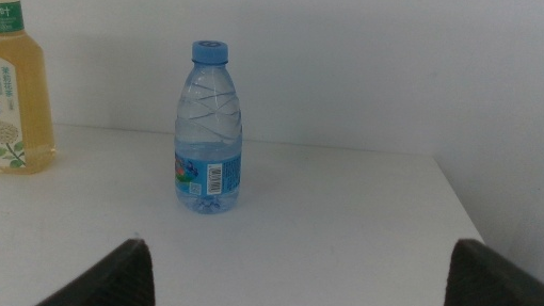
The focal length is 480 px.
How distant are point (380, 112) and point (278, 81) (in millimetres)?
141

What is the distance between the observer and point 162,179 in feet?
1.760

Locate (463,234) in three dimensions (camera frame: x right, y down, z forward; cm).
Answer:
(19.8, 8.4, 50.1)

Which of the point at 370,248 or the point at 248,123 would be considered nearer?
the point at 370,248

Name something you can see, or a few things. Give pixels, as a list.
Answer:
- water bottle (209, 130)

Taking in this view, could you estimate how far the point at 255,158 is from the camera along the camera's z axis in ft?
1.993

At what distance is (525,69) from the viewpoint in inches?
23.78

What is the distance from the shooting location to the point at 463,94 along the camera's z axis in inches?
24.50

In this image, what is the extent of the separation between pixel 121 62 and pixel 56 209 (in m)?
0.232

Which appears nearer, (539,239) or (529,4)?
(529,4)

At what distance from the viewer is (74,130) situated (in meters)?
0.641

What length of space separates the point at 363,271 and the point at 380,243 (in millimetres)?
49

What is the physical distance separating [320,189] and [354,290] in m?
0.165

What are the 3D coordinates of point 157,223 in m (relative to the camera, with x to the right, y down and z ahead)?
(-0.108, 0.066, 0.458)

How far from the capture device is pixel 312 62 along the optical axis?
0.612 metres

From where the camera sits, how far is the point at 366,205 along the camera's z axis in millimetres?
531

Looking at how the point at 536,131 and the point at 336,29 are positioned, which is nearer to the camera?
the point at 336,29

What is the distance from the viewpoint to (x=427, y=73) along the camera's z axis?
61.2 cm
